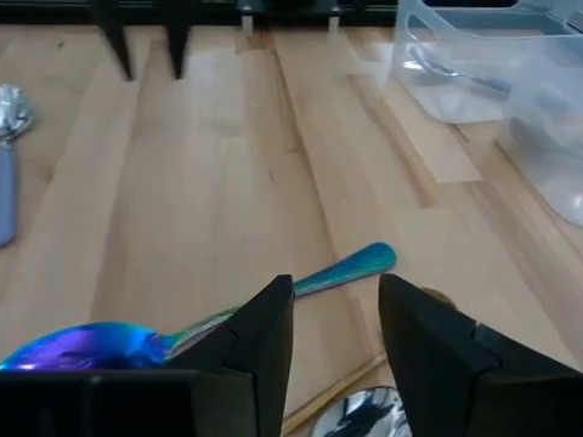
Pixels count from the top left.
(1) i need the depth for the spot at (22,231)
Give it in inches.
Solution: 9.8 inches
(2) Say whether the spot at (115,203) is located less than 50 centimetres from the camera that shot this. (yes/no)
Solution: yes
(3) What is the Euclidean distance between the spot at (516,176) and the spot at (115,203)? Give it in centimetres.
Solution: 30.4 centimetres
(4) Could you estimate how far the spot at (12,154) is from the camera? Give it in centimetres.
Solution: 29.7 centimetres
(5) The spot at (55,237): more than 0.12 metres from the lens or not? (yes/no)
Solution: yes
